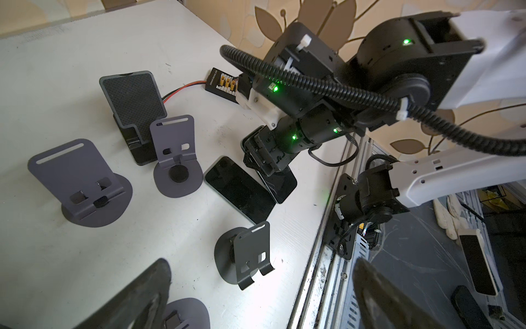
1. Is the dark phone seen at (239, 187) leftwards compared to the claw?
yep
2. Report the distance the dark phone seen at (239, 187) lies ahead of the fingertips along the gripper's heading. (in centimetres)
25.1 cm from the fingertips.
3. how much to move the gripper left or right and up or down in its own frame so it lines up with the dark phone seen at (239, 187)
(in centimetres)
Move the gripper 4.7 cm left and 12.2 cm down.
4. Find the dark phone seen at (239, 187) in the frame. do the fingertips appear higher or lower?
In the frame, the fingertips appear lower than the dark phone seen at (239, 187).
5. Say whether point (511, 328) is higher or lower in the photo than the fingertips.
Point (511, 328) is lower in the photo.
